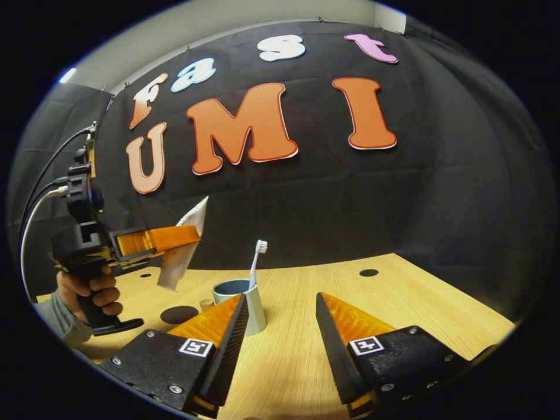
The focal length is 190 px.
Check whether the point at (230, 189) lies at a greater depth than the point at (338, 123). Reply YES or NO.
YES
distance from camera to the point at (345, 114)?
around 47.3 centimetres
Measure the toothbrush at (252, 277) to the cup at (256, 312), straight line.
around 6.8 centimetres
Need depth of the toothbrush at (252, 277) from the camera.
around 29.1 centimetres
